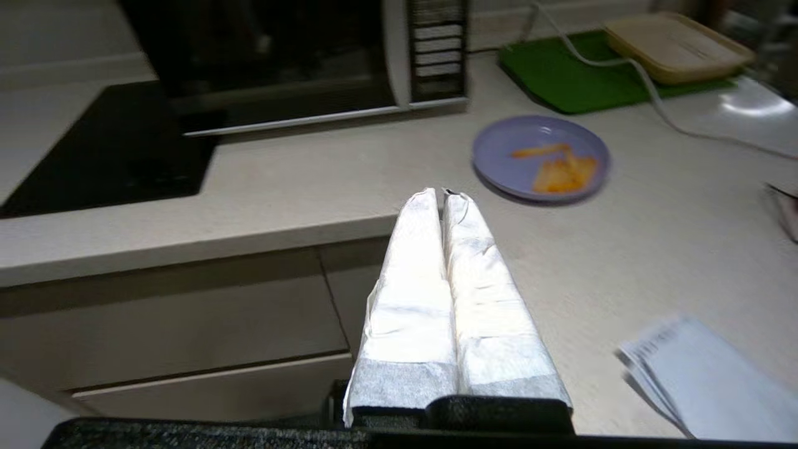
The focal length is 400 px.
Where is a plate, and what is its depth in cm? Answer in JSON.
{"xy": [527, 131], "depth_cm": 65.6}
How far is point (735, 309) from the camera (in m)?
0.419
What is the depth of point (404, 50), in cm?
60.5
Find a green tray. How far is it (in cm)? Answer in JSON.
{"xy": [580, 88], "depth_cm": 75.5}
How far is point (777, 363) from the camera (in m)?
0.375
